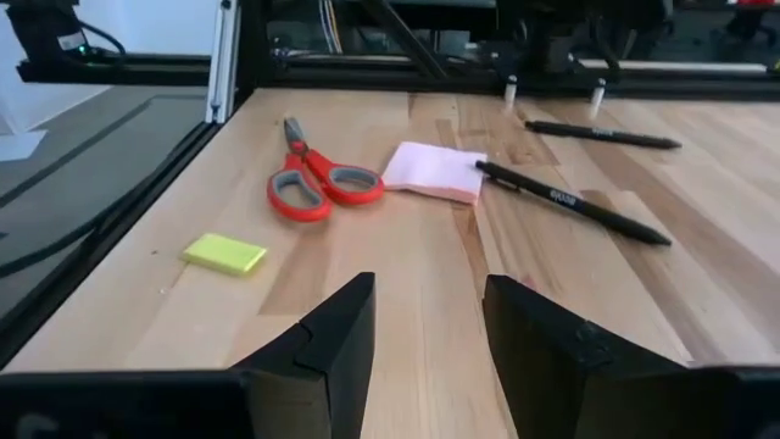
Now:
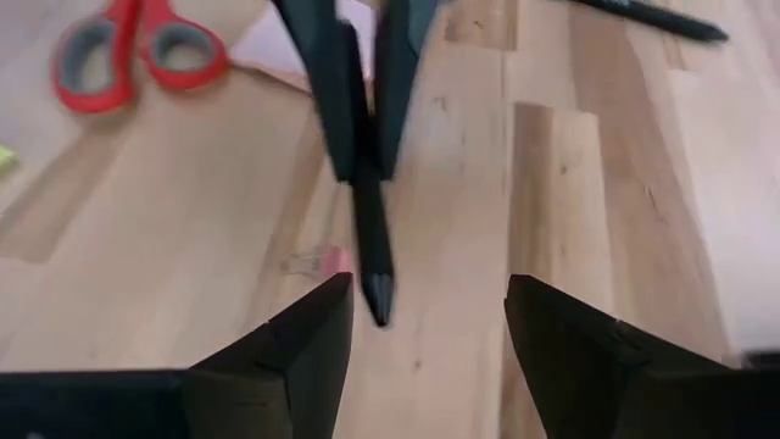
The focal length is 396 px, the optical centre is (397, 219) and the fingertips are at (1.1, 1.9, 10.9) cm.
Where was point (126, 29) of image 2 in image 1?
[305, 173]
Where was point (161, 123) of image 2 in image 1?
[351, 228]
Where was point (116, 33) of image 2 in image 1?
[301, 176]
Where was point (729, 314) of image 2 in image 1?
out of view
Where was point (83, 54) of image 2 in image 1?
[279, 191]
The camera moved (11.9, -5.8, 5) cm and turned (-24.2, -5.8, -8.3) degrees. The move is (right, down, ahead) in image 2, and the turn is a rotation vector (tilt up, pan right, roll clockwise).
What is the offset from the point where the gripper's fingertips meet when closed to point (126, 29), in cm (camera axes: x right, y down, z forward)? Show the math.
Match in image 1: (305, 173)
Lens distortion: small
With the camera's turn undone = (305, 173) rotated by (24.2, 5.8, 8.3) degrees = (358, -27)
Disparity in x = 358 − 126 = 232 px
Pixels from centre = 358 − 397 = -39 px
Depth = (focal length × move right − pixels from centre × move ahead) ÷ disparity = (396 × 11.9 − (-39) × 5) ÷ 232 = (4712.4 − (-195)) ÷ 232 = 4907.4 ÷ 232 = 21.2 cm
Right of the camera ≈ -14.8 cm
Down from the camera ≈ -10.2 cm
Offset = (right, down, depth) − fingertips = (-14.8, -10.2, 21.2) − (1.1, 1.9, 10.9) = (-15.9, -12.1, 10.3) cm
Between the fingers? no
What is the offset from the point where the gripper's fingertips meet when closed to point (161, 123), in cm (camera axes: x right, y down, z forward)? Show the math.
Match in image 1: (351, 228)
Lens distortion: small
With the camera's turn undone = (351, 228) rotated by (24.2, 5.8, 8.3) degrees = (402, 48)
Disparity in x = 402 − 161 = 241 px
Pixels from centre = 402 − 397 = 5 px
Depth = (focal length × move right − pixels from centre × move ahead) ÷ disparity = (396 × 11.9 − 5 × 5) ÷ 241 = (4712.4 − 25) ÷ 241 = 4687.4 ÷ 241 = 19.4 cm
Right of the camera = (x − centre x) × depth ÷ focal length = (161 − 397) × 19.4 ÷ 396 = -11.6 cm
Down from the camera = (y − centre y) × depth ÷ focal length = (123 − 219) × 19.4 ÷ 396 = -4.7 cm
Offset = (right, down, depth) − fingertips = (-11.6, -4.7, 19.4) − (1.1, 1.9, 10.9) = (-12.7, -6.6, 8.5) cm
Between the fingers? no
